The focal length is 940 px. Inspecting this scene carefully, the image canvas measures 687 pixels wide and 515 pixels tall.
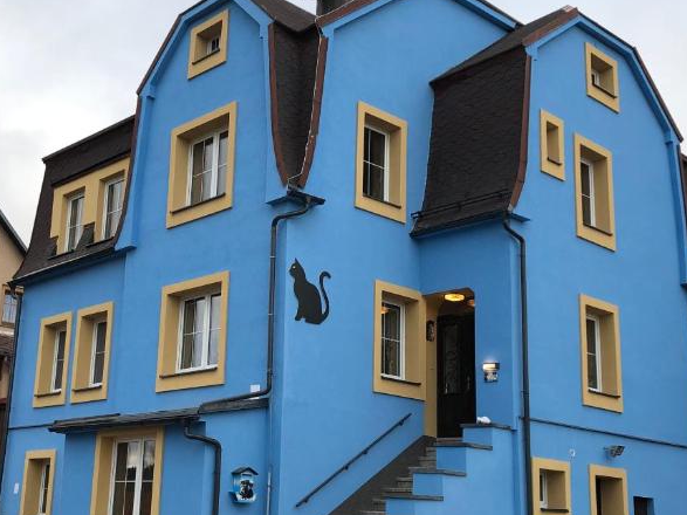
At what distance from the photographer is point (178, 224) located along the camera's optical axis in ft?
59.0

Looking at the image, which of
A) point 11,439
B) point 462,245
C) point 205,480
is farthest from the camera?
point 11,439

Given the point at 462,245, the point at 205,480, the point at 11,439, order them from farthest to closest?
the point at 11,439
the point at 462,245
the point at 205,480

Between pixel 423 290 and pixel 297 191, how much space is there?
11.3 feet

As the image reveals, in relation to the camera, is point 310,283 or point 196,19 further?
point 196,19

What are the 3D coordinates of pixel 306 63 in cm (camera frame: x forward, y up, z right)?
(1737, 354, -70)

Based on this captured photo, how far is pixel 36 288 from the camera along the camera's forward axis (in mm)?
21988

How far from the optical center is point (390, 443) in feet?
54.1

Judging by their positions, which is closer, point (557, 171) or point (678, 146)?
point (557, 171)

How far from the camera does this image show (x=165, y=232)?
18.3m

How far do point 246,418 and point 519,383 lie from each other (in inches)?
183

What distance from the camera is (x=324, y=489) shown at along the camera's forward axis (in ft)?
49.6

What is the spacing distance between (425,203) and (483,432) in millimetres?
4845

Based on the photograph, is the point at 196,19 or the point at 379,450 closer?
the point at 379,450

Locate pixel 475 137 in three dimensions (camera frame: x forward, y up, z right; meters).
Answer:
(18.08, 2.24, 2.45)

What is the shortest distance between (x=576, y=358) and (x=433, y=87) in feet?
20.0

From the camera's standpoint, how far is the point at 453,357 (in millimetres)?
18007

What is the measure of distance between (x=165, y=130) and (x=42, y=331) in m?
5.92

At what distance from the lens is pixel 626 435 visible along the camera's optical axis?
18.3m

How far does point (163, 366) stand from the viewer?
677 inches

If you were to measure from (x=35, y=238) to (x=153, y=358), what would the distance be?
726 cm

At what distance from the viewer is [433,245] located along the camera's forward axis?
1785 centimetres

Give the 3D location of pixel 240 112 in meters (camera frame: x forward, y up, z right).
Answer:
(17.50, 2.69, -1.92)
